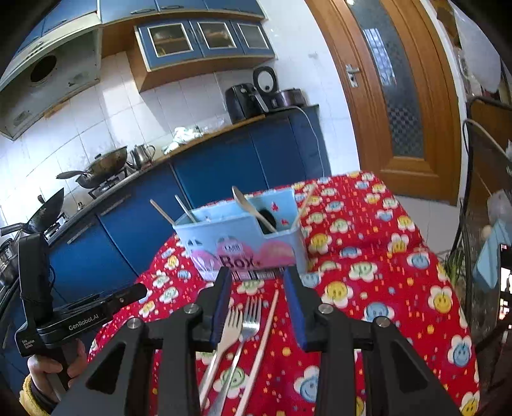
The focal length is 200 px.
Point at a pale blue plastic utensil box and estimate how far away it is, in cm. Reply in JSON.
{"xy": [226, 236], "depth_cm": 26.5}
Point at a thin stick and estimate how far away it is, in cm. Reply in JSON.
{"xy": [296, 221], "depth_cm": 25.4}
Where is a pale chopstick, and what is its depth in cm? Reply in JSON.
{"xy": [249, 380], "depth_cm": 15.3}
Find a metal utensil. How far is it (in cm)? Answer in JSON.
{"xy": [253, 307], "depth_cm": 24.3}
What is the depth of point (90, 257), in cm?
56.9
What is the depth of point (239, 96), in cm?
111.3
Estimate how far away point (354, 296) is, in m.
0.205
